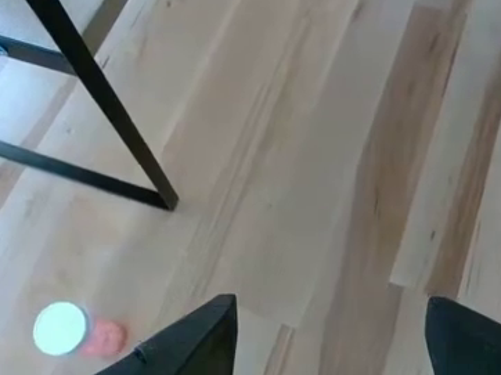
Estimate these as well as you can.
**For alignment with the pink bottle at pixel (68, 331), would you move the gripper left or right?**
left

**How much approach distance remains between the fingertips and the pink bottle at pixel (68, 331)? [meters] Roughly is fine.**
0.15

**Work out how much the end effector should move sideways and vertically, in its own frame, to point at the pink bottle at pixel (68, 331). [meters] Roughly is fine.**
0.16 left and 0.10 down

